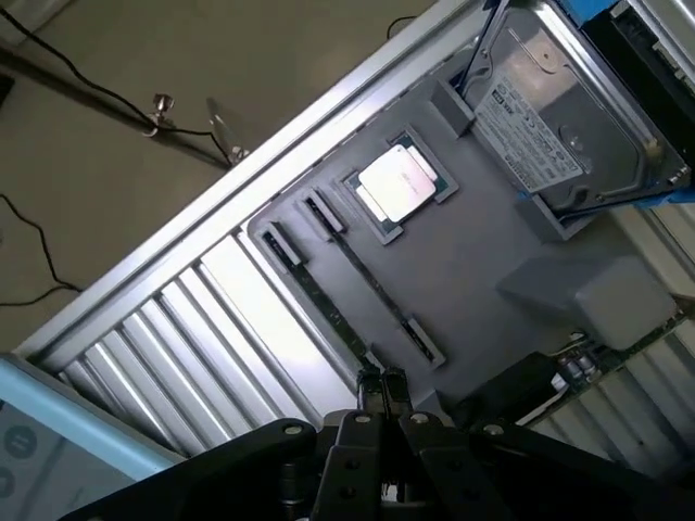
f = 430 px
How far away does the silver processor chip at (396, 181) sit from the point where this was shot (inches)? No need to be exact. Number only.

11

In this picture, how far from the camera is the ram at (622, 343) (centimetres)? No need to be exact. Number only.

16

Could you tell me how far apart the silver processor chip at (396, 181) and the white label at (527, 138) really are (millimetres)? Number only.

89

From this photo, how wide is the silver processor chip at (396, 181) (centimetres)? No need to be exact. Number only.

5

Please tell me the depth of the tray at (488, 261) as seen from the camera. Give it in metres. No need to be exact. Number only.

0.30

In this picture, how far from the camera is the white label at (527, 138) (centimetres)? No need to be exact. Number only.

22

